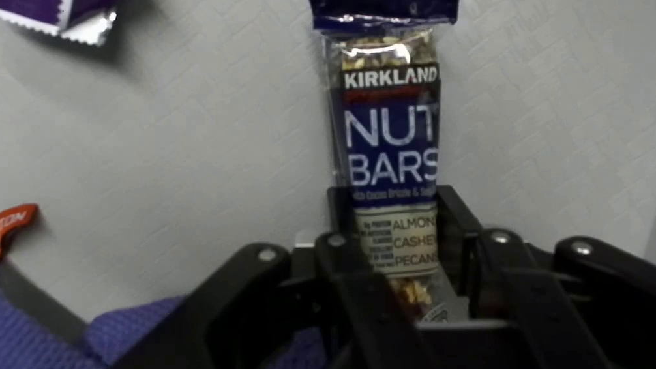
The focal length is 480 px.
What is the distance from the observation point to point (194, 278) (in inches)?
7.54

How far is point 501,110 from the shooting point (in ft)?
0.604

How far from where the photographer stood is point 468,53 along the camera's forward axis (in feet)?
0.584

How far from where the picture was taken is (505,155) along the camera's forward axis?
189 millimetres

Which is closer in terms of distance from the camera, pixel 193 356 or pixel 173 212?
pixel 193 356

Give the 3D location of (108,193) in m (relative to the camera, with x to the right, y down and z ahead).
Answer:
(-0.085, 0.004, 0.181)

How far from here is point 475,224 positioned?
0.462 ft

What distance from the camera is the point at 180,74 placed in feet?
0.564

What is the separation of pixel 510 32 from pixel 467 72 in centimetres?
2.1

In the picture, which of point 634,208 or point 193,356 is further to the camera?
point 634,208

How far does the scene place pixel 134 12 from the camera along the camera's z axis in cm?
16.6

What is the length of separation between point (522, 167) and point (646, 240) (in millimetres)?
62

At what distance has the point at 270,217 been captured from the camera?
0.188 metres

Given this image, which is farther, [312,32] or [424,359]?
[312,32]

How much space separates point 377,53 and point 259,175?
0.068 meters

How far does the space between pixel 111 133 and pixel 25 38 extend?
44 millimetres

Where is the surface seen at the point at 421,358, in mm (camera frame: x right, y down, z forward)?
(15, 28, 78)
